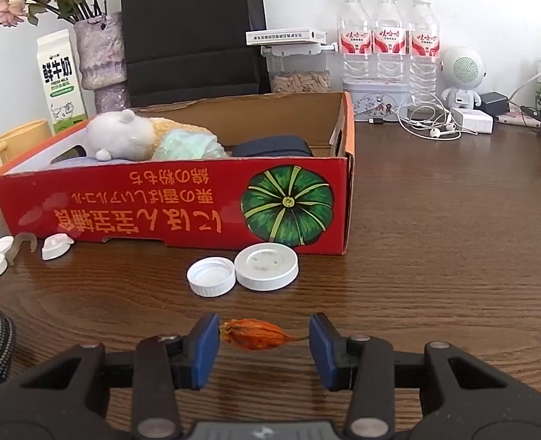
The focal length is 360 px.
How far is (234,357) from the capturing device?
173 millimetres

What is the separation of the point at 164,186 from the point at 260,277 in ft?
0.291

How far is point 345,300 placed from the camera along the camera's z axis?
8.08 inches

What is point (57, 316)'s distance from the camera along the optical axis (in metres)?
0.204

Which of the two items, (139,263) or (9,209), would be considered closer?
(139,263)

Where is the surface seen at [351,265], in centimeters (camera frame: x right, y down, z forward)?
(5.4, 3.0, 23.3)

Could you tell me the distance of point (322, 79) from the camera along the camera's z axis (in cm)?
55.2

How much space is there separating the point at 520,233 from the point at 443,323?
0.456ft

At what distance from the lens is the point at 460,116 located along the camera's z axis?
49.2cm

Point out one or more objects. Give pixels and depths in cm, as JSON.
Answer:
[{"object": "red cardboard box", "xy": [167, 206], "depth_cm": 24.5}, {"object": "dried orange flower bud", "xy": [256, 334], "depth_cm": 14.0}, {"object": "plush toy", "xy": [127, 134], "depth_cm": 31.8}]

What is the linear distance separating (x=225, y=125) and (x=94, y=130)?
173 millimetres

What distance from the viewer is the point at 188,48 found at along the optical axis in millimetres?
571

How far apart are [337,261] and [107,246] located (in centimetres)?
18.1

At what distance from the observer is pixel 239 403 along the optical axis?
149mm

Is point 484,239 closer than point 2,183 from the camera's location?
Yes

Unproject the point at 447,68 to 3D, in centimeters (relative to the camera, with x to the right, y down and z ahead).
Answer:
(31.4, -27.2, 54.8)

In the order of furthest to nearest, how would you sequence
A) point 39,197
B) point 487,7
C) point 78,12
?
point 78,12
point 487,7
point 39,197

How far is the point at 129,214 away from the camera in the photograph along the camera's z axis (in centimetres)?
25.6
